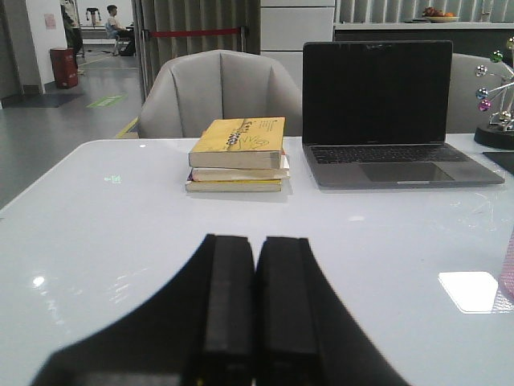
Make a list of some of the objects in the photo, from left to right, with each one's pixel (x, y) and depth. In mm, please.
1. gray armchair: [188, 92], 1134 mm
2. yellow book: [238, 143], 649 mm
3. laptop: [374, 112], 816 mm
4. gray armchair: [463, 116], 1091 mm
5. colorful ball ornament: [481, 70], 820 mm
6. colorful ball ornament: [482, 93], 819 mm
7. colorful ball ornament: [485, 104], 843 mm
8. colorful ball ornament: [496, 56], 788 mm

